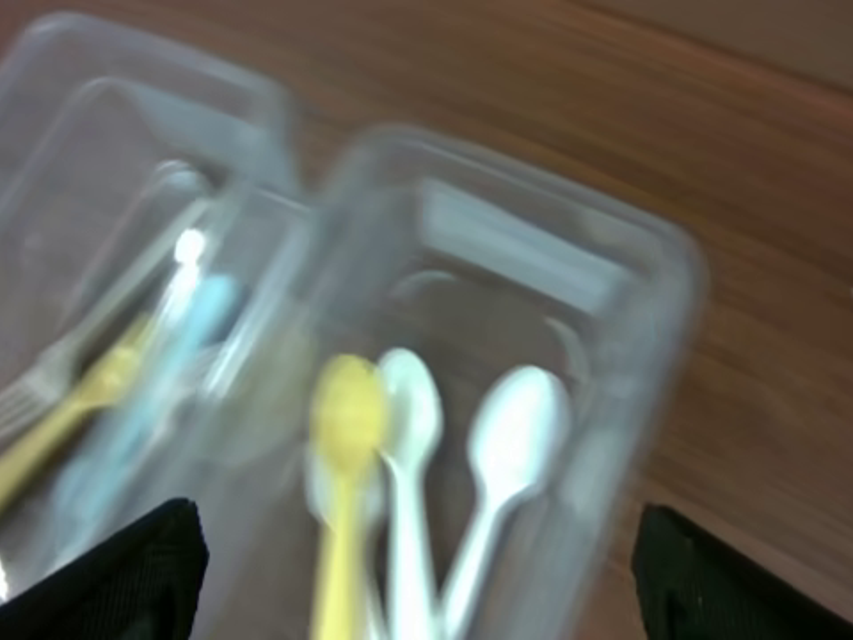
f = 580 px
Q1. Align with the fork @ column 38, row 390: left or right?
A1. left

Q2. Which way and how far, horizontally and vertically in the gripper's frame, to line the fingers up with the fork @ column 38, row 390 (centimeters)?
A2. 20.3 centimeters left, then 9.0 centimeters down

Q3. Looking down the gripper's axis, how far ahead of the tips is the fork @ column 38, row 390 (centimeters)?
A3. roughly 18.7 centimeters

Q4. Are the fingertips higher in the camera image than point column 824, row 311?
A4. no

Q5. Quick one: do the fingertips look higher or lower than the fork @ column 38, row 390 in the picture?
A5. lower

